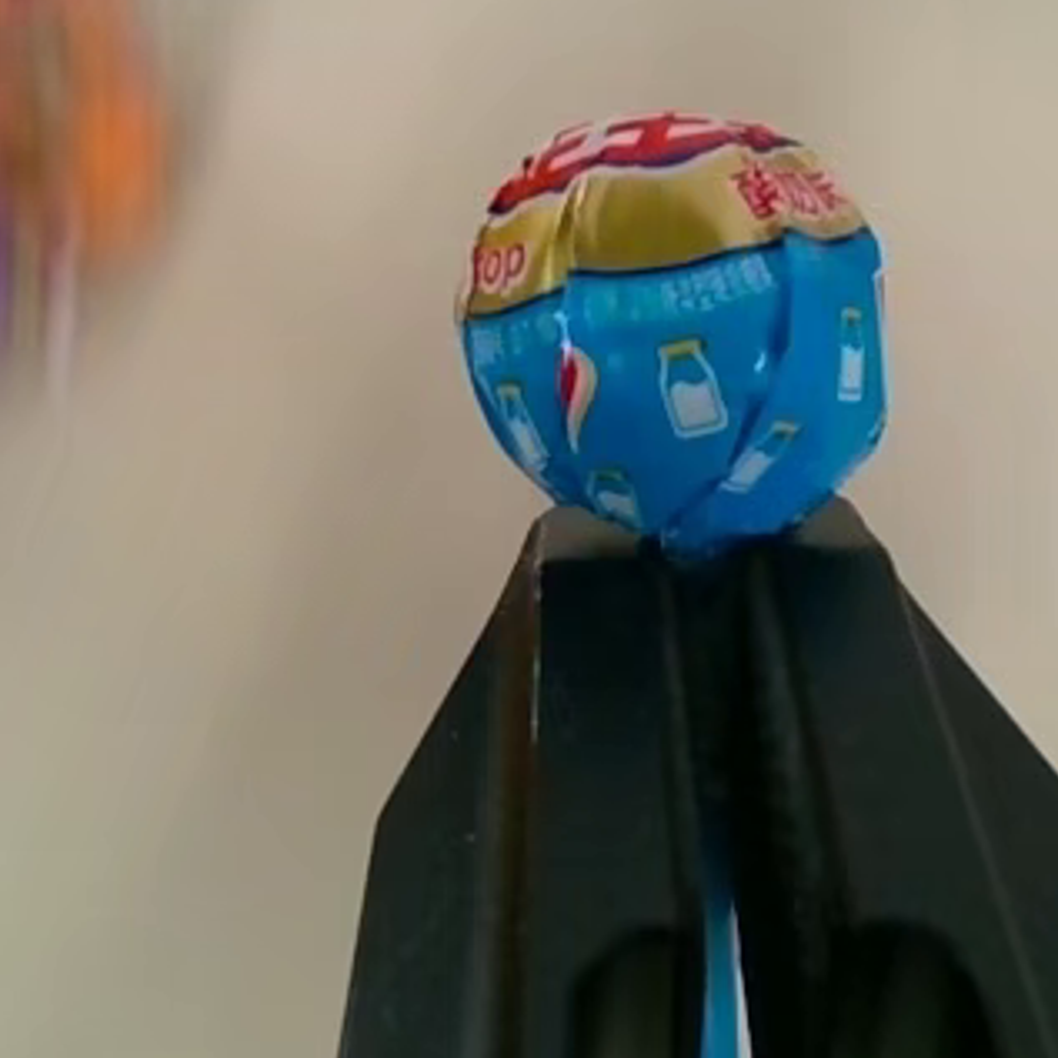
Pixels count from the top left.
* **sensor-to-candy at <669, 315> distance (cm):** 7
